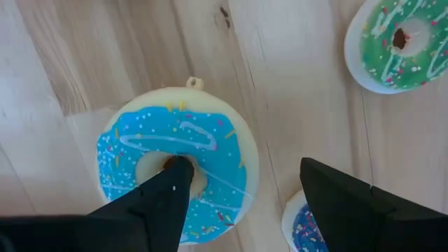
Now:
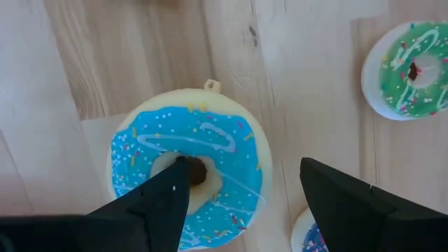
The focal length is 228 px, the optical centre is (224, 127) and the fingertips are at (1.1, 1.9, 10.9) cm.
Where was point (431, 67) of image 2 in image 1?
[420, 32]
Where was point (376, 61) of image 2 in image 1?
[356, 32]
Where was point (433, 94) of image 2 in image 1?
[422, 62]
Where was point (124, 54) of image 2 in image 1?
[99, 49]
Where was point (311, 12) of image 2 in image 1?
out of view
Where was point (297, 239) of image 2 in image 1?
[288, 224]
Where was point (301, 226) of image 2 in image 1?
[290, 211]
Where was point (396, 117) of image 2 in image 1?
[385, 91]
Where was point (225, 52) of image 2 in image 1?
[199, 39]
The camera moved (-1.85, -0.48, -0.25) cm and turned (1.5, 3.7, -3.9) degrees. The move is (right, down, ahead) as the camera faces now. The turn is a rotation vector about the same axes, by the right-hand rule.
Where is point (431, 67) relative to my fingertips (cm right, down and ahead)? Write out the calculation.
Match in image 1: (420, 32)
Lens distortion: small
Corrected for the turn = (420, 32) rotated by (-1.5, -3.7, 3.9) degrees = (399, 56)
Parallax in x = 399 - 431 = -32 px
Pixels from centre = 399 - 224 = 175 px
Depth = (focal length · move right - pixels from centre · move ahead) / parallax = (228 · (-1.85) - 175 · (-0.25)) / (-32) = (-421.8 - (-43.75)) / (-32) = -378.05 / (-32) = 11.8 cm
Right of the camera = (x - centre x) · depth / focal length = (431 - 224) · 11.8 / 228 = 10.7 cm
Down from the camera = (y - centre y) · depth / focal length = (67 - 127) · 11.8 / 228 = -3.1 cm
From the fingertips = (right, down, depth) - fingertips = (10.7, -3.1, 11.8) - (1.1, 1.9, 10.9) = (9.6, -5.0, 0.9) cm
Between the fingers? no
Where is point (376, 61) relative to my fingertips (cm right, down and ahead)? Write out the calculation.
Match in image 1: (356, 32)
Lens distortion: small
Corrected for the turn = (356, 32) rotated by (-1.5, -3.7, 3.9) degrees = (341, 50)
Parallax in x = 341 - 376 = -35 px
Pixels from centre = 341 - 224 = 117 px
Depth = (focal length · move right - pixels from centre · move ahead) / parallax = (228 · (-1.85) - 117 · (-0.25)) / (-35) = (-421.8 - (-29.25)) / (-35) = -392.55 / (-35) = 11.2 cm
Right of the camera = (x - centre x) · depth / focal length = (376 - 224) · 11.2 / 228 = 7.5 cm
Down from the camera = (y - centre y) · depth / focal length = (61 - 127) · 11.2 / 228 = -3.2 cm
From the fingertips = (right, down, depth) - fingertips = (7.5, -3.2, 11.2) - (1.1, 1.9, 10.9) = (6.4, -5.1, 0.3) cm
Between the fingers? no
